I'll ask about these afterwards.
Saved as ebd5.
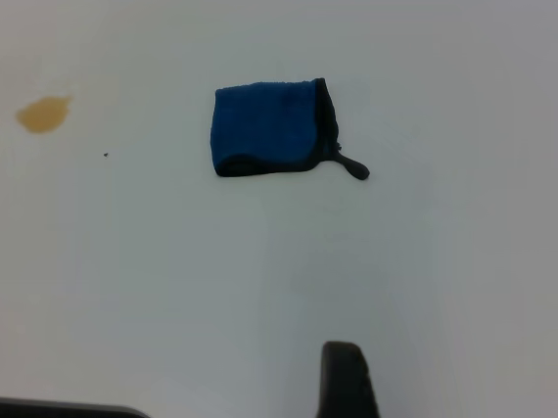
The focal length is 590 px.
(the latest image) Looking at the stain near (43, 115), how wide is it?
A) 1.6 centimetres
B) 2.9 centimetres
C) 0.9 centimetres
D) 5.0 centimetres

D)

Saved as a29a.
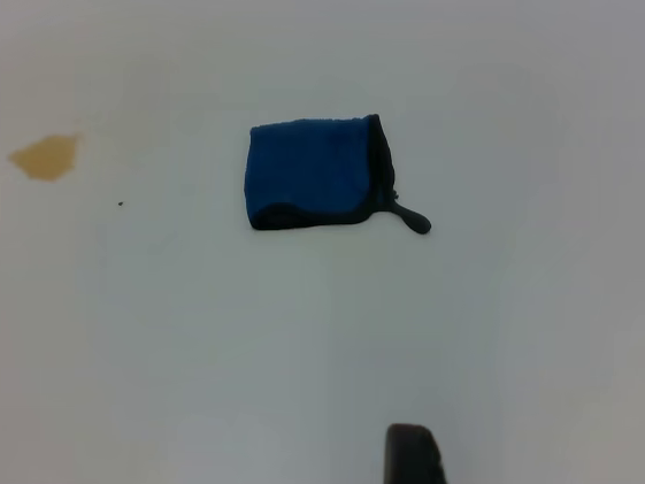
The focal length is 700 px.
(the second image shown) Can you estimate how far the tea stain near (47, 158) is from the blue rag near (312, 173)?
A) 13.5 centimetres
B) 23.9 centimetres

B)

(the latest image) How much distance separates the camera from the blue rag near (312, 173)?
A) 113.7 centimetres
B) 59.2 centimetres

B)

